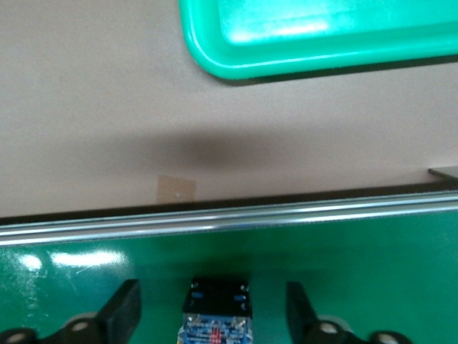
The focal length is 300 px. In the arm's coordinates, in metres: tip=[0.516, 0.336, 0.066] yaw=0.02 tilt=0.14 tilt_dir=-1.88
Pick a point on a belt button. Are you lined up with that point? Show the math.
Belt button: at (216, 318)
Where the gripper would land: (215, 293)
Offset right in the image ~ 0.001 m
Offset up in the image ~ -0.008 m
Image right, in the arm's axes = (cos(yaw), sin(yaw)) = (cos(0.02), sin(0.02)) = (1.000, 0.020)
Image up, in the arm's axes = (-sin(yaw), cos(yaw)) = (-0.020, 1.000)
Move = offset right * image right + offset up * image up = 0.001 * (1.000, 0.020) + (-0.008) * (-0.020, 1.000) = (0.001, -0.008) m
Target = tip + move = (0.516, 0.336) + (0.001, -0.008) = (0.517, 0.328) m
Distance to move = sqrt(0.001**2 + (-0.008)**2) = 0.008 m
Lined up (within 0.02 m)? 0.008 < 0.02, so yes
